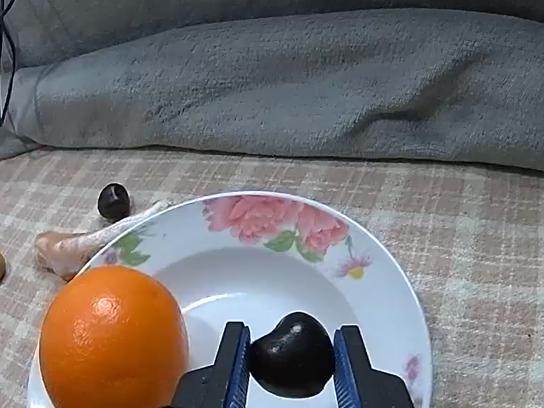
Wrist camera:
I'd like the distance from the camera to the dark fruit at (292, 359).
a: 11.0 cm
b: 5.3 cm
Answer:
a
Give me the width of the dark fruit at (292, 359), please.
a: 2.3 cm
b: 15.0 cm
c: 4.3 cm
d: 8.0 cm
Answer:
a
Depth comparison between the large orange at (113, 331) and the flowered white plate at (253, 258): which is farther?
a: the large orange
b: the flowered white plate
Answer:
b
